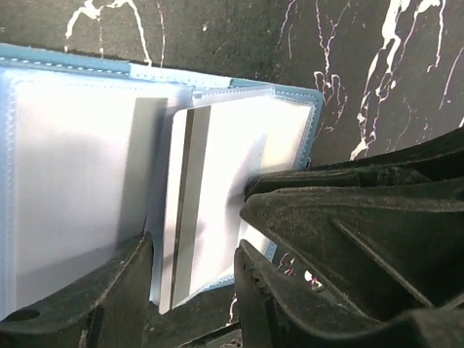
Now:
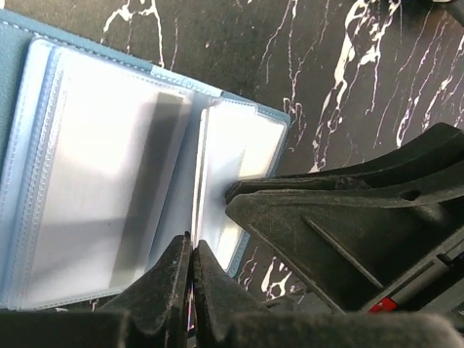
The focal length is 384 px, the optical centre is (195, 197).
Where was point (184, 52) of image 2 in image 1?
[175, 41]
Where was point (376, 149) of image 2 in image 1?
[444, 110]
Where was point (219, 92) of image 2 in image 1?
[227, 80]
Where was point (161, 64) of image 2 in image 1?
[147, 62]
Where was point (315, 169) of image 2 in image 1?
[362, 146]
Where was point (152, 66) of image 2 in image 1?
[131, 67]
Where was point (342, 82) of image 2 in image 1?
[394, 39]
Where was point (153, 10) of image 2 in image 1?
out of view
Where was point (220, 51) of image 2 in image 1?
[223, 31]
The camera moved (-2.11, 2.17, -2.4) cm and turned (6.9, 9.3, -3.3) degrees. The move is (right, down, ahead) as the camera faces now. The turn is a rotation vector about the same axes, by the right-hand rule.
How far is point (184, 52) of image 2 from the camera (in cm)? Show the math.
In image 1: (175, 41)
Lens distortion: small
With the camera's turn undone = (175, 41) rotated by (-6.9, -9.3, 3.3) degrees = (121, 88)
Disparity in x = 121 − 184 = -63 px
Pixels from centre = 121 − 195 = -74 px
Depth = (focal length × move right − pixels from centre × move ahead) ÷ disparity = (384 × (-2.11) − (-74) × (-2.4)) ÷ (-63) = (-810.24 − 177.6) ÷ (-63) = -987.84 ÷ (-63) = 15.7 cm
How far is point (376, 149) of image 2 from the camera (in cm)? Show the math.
In image 1: (444, 110)
Lens distortion: small
With the camera's turn undone = (444, 110) rotated by (-6.9, -9.3, 3.3) degrees = (363, 174)
Disparity in y = 174 − 149 = 25 px
Pixels from centre = 174 − 197 = -23 px
Depth = (focal length × move down − pixels from centre × move ahead) ÷ disparity = (384 × 2.17 − (-23) × (-2.4)) ÷ 25 = (833.28 − 55.2) ÷ 25 = 778.08 ÷ 25 = 31.1 cm
